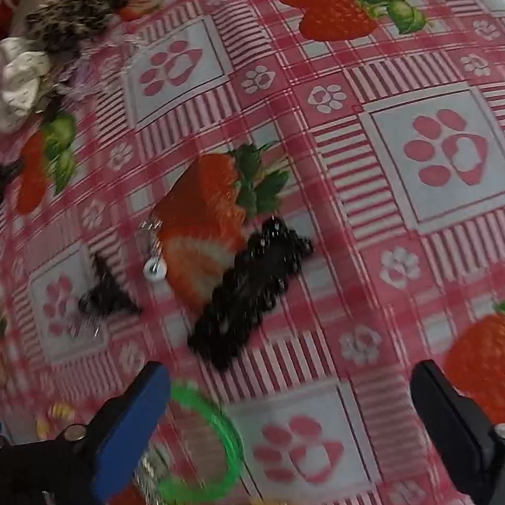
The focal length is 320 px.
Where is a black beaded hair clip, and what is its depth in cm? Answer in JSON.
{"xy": [249, 290], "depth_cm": 15.3}
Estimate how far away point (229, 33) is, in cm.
16.1
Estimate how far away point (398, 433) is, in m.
0.145
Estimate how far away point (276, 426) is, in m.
0.156
